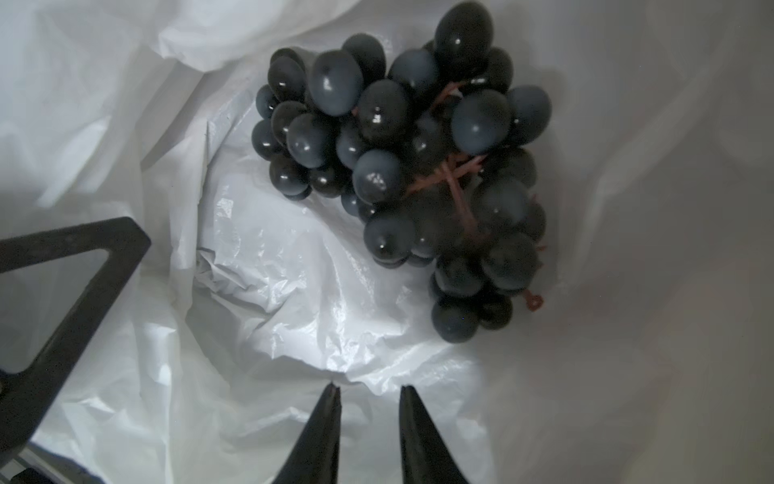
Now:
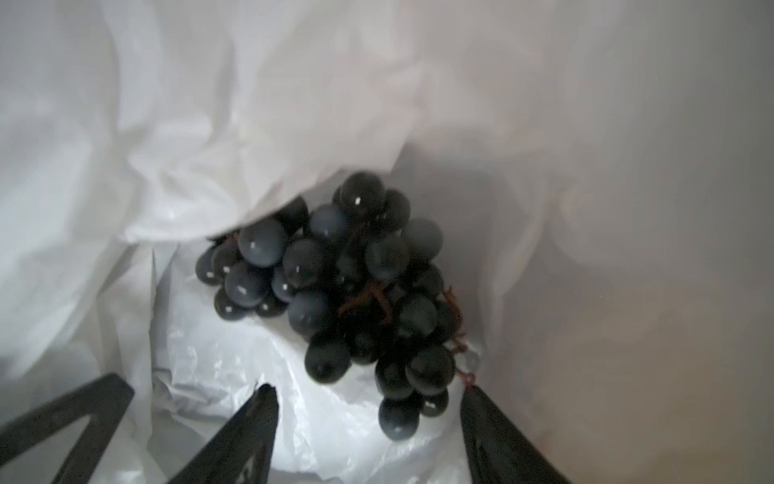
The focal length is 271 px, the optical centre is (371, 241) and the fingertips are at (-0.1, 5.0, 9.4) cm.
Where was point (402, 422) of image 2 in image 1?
[457, 326]
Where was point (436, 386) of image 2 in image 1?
[517, 279]
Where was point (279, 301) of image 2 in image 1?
[342, 169]
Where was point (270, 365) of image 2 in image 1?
[314, 261]
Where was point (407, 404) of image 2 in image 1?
[468, 307]
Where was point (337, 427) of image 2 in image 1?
[373, 331]
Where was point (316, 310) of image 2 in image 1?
[388, 172]
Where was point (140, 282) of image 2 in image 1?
[193, 157]
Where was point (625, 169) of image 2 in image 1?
out of view
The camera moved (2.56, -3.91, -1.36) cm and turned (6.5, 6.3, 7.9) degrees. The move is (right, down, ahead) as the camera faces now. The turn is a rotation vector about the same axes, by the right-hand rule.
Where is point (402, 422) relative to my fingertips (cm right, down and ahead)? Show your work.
Same point in image 1: (457, 326)
Lens distortion: small, but non-square pixels can throw off triangulation
Depth by eye: about 11.9 cm
Right of the camera: about 1.4 cm
Down from the camera: about 7.4 cm
From the fingertips = (right, down, depth) - fingertips = (1.4, 7.4, 11.9) - (-0.1, 5.0, 9.4) = (1.5, 2.4, 2.5) cm
If I closed now, would that point be between the fingertips? no
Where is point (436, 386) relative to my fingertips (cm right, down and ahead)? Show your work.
Same point in image 1: (517, 279)
Lens distortion: small
With the camera's turn undone = (517, 279) rotated by (-6.5, -6.3, -7.9) degrees = (488, 290)
Disparity in y = 290 - 386 = -96 px
Pixels from centre = 290 - 241 = 49 px
Depth = (focal length * move down - pixels from centre * move ahead) / disparity = (271 * (-3.91) - 49 * (-1.36)) / (-96) = (-1059.61 - (-66.64)) / (-96) = -992.97 / (-96) = 10.3 cm
Right of the camera: about 2.5 cm
Down from the camera: about 5.1 cm
From the fingertips = (right, down, depth) - fingertips = (2.5, 5.1, 10.3) - (-0.1, 5.0, 9.4) = (2.6, 0.1, 0.9) cm
If I closed now, would that point be between the fingertips? maybe
